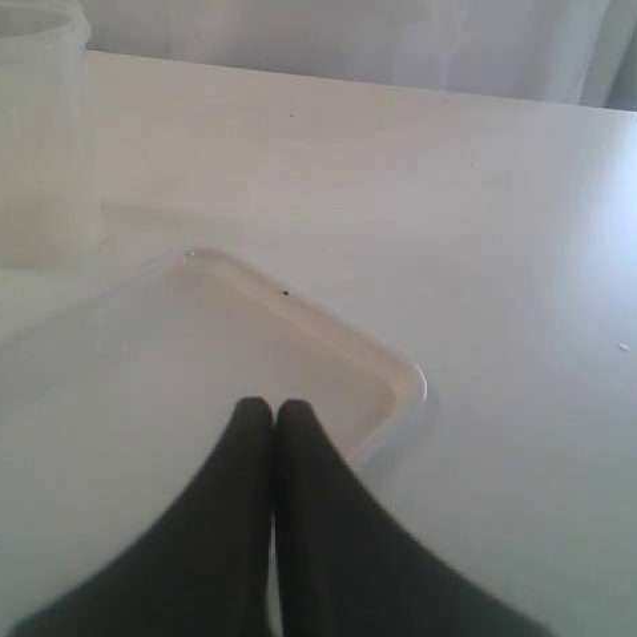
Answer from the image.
If the white tray at x=0, y=479 gets towed away from the middle of the image, which side goes first, left or right?
left
With col = int(2 * x / width), which index would the white tray at x=0, y=479 get, column 0 or column 1?
column 0
